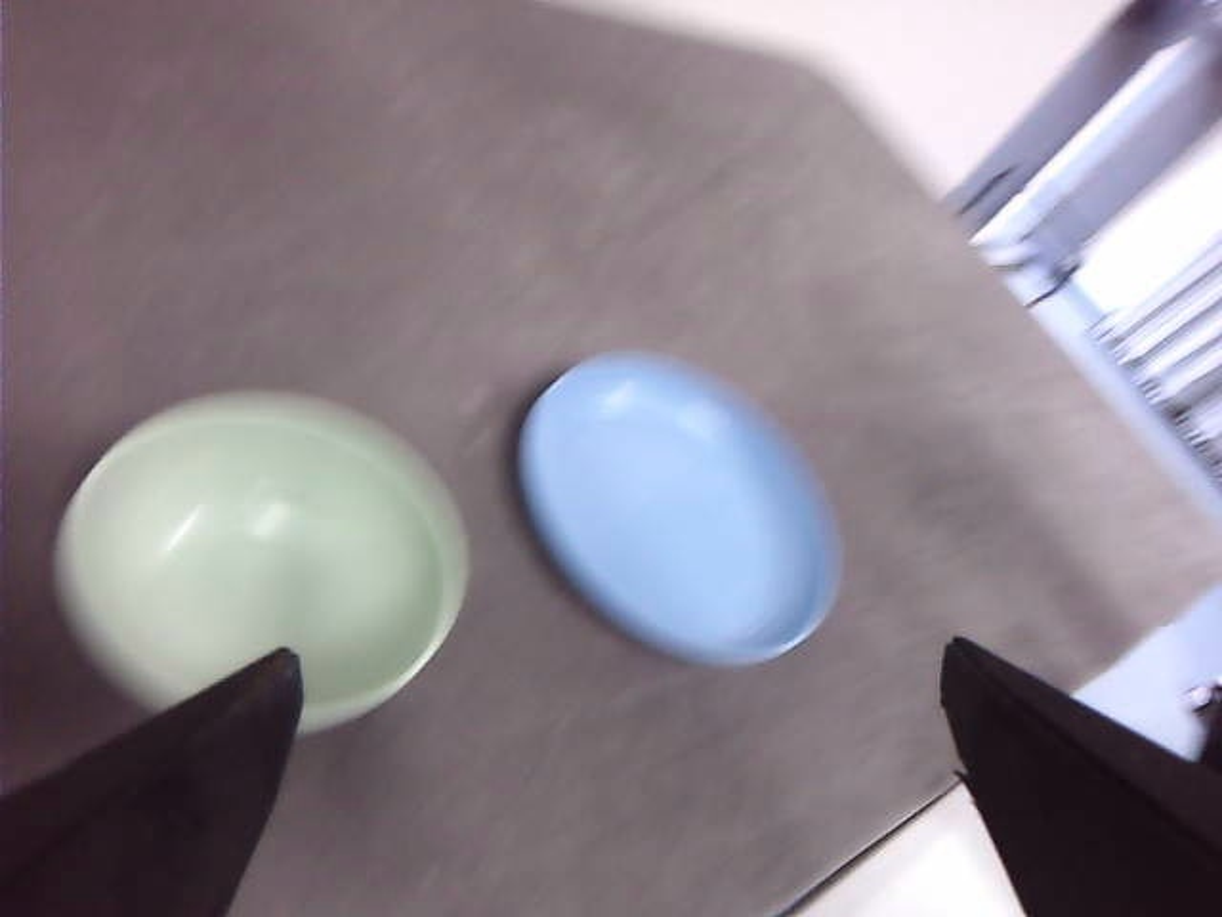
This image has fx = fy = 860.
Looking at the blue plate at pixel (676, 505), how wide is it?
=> Close to 20.0 cm.
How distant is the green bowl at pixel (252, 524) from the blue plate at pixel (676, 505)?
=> It comes to 23.7 cm.
